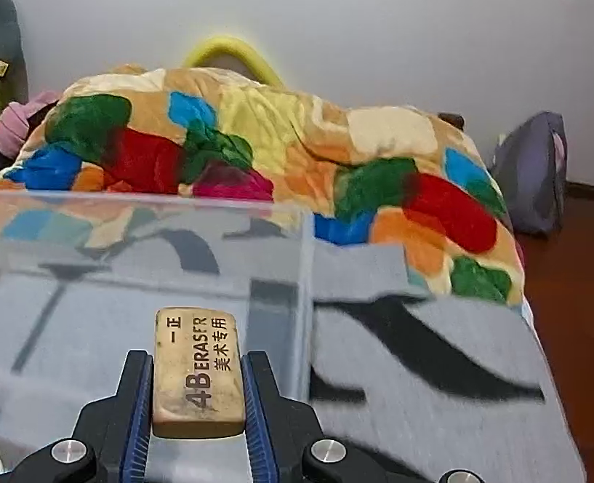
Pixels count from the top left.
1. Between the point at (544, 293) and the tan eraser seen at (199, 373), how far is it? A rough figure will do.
150 centimetres.
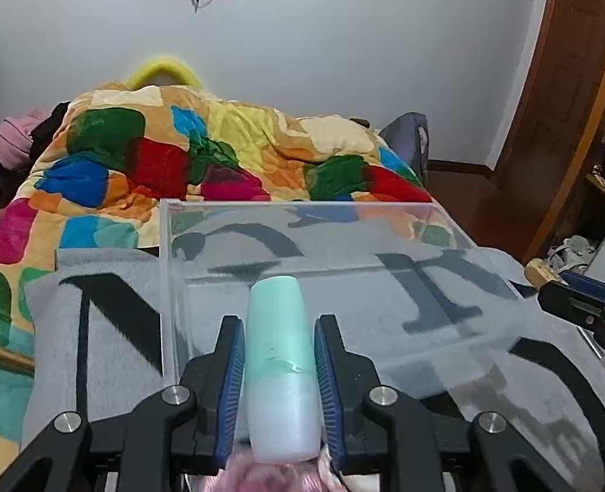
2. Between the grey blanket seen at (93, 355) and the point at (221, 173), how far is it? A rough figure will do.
58 centimetres.
